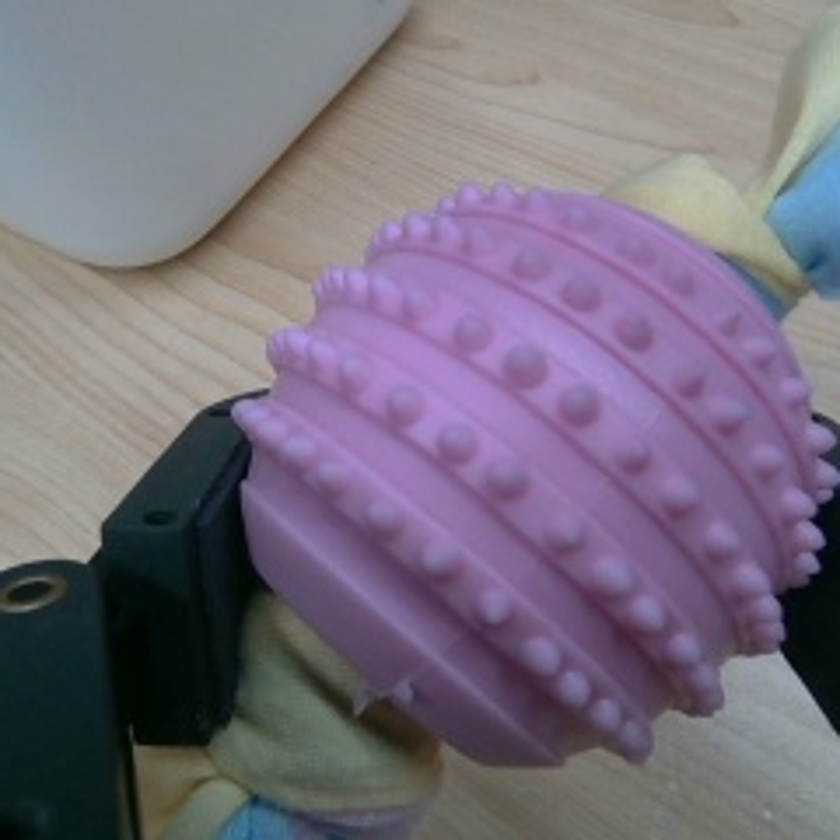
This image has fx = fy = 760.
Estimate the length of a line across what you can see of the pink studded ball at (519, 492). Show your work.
True size ≈ 4.8 cm
Opposite edges: (352, 660), (735, 277)
Size in pixels = √((735 − 352)² + (660 − 277)²) = 542 px
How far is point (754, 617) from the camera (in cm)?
6.5
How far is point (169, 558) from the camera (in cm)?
6.7
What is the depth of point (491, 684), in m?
0.063
